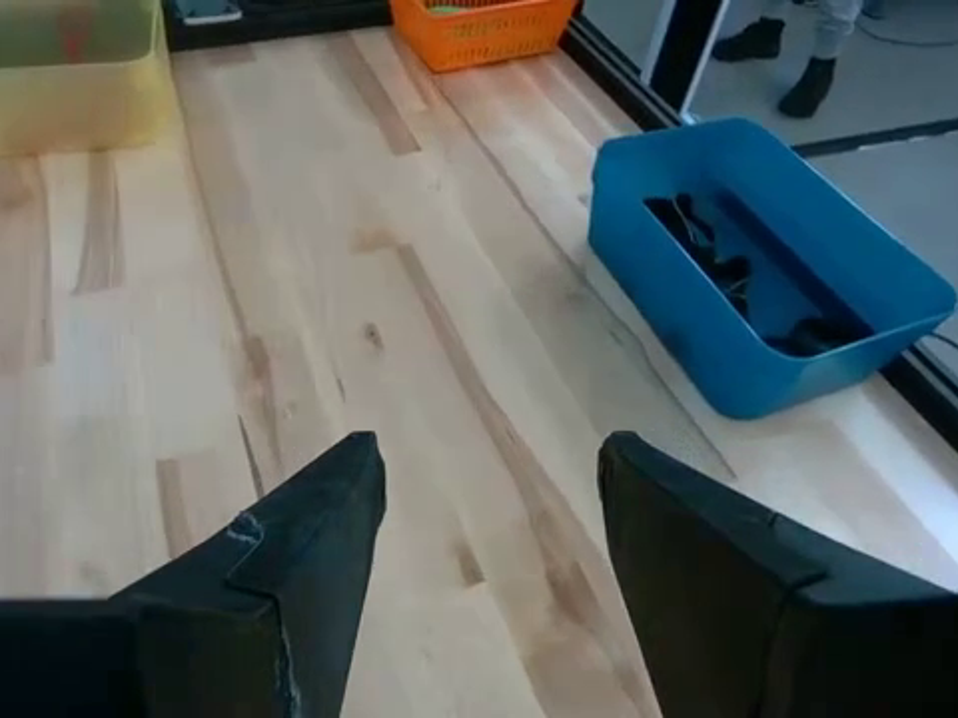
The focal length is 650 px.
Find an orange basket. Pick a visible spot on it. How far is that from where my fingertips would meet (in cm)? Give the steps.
Where the fingertips would meet: pixel (502, 463), depth: about 10.9 cm
Orange basket: pixel (464, 32), depth: about 54.2 cm
Forward = object depth - fingertip depth = 54.2 - 10.9 = 43.3 cm
Right of the fingertips: about 1.0 cm
Down from the fingertips: about -28.6 cm
Distance = sqrt(forward^2 + right^2 + down^2) = sqrt(43.3^2 + 1.0^2 + (-28.6)^2) = 51.9 cm
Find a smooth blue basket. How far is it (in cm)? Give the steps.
Pixel: (787, 222)
Edges: (665, 132), (858, 380)
Span in the image = sqrt((858 - 665)^2 + (380 - 132)^2) = 314 px
Real span: about 18.9 cm
Distance = focal length * real span / span in the image = 650 * 18.9 / 314 = 39.1 cm
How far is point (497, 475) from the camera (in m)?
0.33
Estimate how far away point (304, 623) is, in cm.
6.4
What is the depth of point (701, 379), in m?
0.36
